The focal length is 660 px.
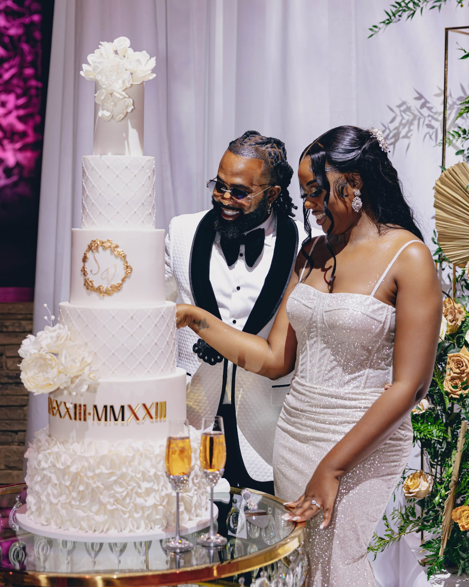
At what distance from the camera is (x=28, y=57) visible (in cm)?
399

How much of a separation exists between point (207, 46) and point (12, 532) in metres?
2.63

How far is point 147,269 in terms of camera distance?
178 cm

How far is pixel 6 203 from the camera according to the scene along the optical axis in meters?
4.02

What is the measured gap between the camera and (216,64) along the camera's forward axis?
11.1 ft

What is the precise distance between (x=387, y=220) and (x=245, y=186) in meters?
0.60

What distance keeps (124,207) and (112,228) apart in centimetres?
7

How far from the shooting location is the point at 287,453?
6.87 feet

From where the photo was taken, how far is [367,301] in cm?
193

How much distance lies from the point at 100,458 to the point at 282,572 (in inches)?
22.7

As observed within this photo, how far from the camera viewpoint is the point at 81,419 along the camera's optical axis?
1.71m

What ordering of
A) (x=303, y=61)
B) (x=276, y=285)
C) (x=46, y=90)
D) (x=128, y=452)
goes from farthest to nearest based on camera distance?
(x=46, y=90)
(x=303, y=61)
(x=276, y=285)
(x=128, y=452)

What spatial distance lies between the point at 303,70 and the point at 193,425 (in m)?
1.84

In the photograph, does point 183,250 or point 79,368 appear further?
point 183,250

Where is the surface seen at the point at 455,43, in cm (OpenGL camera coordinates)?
(107, 120, -321)

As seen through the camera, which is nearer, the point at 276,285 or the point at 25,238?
the point at 276,285

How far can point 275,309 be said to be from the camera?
96.0 inches

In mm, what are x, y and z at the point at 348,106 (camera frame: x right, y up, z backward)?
(566, 925, -3291)

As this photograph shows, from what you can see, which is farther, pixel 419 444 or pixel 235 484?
pixel 419 444

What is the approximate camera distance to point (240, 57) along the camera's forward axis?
3.41m

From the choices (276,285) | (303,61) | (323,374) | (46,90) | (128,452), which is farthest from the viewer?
(46,90)

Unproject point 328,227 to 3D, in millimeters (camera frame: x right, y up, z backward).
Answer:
(296, 205, -2082)

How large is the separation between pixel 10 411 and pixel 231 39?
2561 millimetres
